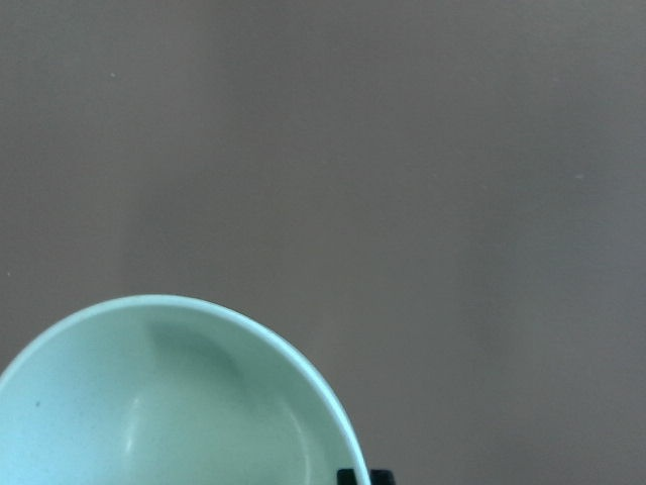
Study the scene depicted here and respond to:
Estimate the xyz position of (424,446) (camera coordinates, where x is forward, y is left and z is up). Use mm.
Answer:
(272, -58, -119)

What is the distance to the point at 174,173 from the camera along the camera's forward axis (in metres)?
0.326

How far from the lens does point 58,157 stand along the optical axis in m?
0.354

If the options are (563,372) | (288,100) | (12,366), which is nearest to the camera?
(12,366)

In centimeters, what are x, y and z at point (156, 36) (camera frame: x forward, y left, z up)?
(33.5, 12.0, 14.6)

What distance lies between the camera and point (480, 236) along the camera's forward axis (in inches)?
10.61

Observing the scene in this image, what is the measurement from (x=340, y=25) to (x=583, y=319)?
0.744ft

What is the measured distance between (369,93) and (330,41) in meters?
0.044

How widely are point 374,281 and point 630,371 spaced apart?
14.3cm

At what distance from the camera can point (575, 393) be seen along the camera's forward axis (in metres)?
0.252

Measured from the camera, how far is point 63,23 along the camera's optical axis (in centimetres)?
35.8

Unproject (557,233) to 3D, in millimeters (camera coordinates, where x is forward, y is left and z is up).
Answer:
(258, -129, 4)

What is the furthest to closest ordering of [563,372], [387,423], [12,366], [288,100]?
[288,100], [387,423], [563,372], [12,366]

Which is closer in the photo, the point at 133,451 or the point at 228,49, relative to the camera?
the point at 133,451

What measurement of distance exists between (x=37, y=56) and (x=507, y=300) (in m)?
0.386

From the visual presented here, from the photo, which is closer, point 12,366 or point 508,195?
point 12,366

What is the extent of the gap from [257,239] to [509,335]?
16.3 cm

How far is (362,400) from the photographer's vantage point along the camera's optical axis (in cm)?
28.3

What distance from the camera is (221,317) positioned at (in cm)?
21.5

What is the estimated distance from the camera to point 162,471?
187 mm

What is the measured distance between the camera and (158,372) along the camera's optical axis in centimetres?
19.1

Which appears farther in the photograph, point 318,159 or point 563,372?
point 318,159

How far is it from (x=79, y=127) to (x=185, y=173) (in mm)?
99
